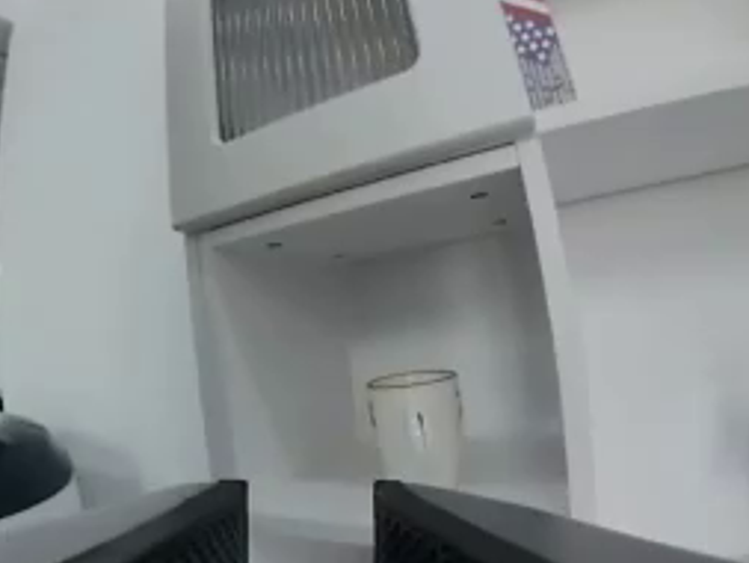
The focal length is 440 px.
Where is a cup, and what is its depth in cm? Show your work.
Location: (412, 425)
Edges: (368, 426), (460, 426)
Size in pixels = 460 - 368 = 92 px
True size ≈ 7.5 cm
Depth = focal length * true size / size in pixels = 440 * 7.5 / 92 = 35.9 cm
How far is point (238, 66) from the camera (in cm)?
37.3
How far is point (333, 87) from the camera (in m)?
0.323
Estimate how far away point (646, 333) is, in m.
0.409
